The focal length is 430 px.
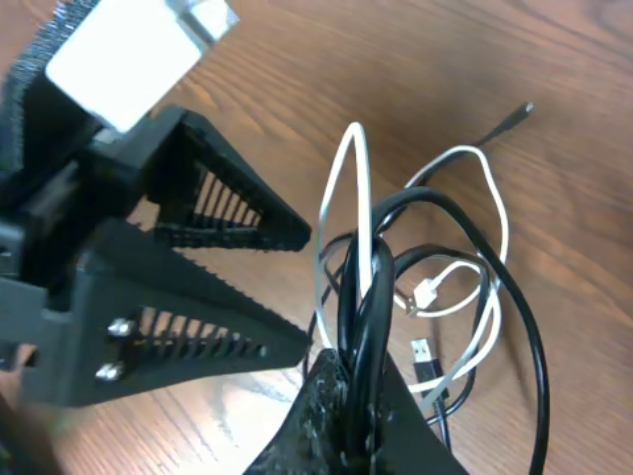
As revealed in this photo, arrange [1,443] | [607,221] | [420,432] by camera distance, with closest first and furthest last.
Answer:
[420,432], [607,221], [1,443]

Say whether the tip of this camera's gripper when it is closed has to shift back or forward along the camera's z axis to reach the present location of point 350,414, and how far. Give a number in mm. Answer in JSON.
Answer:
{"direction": "back", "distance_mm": 29}

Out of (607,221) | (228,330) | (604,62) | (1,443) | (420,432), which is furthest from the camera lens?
(1,443)

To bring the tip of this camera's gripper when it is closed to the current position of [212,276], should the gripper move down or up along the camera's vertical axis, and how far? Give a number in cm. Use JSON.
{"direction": "up", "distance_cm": 2.2}

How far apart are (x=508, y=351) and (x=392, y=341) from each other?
8.7 cm

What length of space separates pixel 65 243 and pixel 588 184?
0.350 m

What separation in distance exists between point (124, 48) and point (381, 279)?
3.49 inches

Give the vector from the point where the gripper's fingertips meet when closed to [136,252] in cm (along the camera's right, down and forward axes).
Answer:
(-5.7, -3.0, 3.0)

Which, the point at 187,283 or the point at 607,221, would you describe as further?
the point at 607,221

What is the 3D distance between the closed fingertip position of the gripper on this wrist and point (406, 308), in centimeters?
25.9

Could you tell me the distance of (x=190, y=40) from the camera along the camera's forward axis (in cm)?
11.2

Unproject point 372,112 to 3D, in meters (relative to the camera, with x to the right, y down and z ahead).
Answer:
(0.055, -0.120, 0.410)

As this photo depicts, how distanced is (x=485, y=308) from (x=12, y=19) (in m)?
0.791

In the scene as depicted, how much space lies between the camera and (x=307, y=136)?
42.7cm

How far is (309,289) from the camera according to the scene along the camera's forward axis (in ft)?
1.240

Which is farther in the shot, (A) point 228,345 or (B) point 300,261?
(B) point 300,261

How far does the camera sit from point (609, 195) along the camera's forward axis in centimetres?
31.5

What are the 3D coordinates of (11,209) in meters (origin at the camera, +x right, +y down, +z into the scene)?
(-0.082, -0.008, 0.120)

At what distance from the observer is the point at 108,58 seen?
0.377 ft

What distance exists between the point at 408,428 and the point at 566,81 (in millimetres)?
392

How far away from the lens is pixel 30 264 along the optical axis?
12.2cm

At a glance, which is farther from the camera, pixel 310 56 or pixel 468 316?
pixel 310 56

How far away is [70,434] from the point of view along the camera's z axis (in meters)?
0.419

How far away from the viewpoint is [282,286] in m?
0.387

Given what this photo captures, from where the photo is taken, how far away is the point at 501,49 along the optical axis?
384 millimetres

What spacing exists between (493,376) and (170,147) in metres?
0.268

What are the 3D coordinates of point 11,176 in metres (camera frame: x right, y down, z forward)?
(-0.088, -0.018, 0.128)
